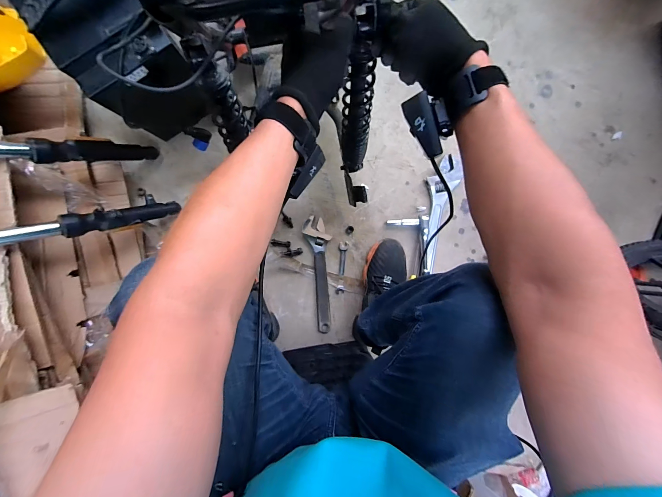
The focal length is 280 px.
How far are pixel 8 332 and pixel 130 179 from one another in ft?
1.20

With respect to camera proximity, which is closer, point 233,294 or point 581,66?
point 233,294

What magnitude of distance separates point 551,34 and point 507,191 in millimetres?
773

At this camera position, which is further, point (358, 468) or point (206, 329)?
point (358, 468)

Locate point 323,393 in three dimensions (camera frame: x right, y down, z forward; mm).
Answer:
(-12, 236, 458)

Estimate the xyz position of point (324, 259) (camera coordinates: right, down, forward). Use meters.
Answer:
(-0.017, 0.028, 0.708)

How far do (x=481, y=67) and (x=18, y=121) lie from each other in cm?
86.6

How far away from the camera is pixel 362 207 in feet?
2.34

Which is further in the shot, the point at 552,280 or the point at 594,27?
the point at 594,27

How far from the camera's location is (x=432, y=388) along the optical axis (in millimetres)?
307

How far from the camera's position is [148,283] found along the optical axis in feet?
0.59

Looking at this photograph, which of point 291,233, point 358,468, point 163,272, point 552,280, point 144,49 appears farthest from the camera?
point 291,233

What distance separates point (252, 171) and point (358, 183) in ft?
1.63

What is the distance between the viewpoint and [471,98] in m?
0.26

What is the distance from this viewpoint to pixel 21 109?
1.929 feet

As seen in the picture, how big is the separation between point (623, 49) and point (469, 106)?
2.855ft

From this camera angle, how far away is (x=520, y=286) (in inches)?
9.11

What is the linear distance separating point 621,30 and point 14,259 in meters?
1.43

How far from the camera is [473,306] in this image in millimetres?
283

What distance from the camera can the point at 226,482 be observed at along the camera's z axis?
317 mm

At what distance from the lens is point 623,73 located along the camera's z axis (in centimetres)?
73.7

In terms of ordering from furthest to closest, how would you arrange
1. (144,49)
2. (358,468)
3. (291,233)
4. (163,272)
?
1. (291,233)
2. (144,49)
3. (358,468)
4. (163,272)

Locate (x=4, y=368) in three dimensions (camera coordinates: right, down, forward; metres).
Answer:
(-0.490, 0.180, 0.422)
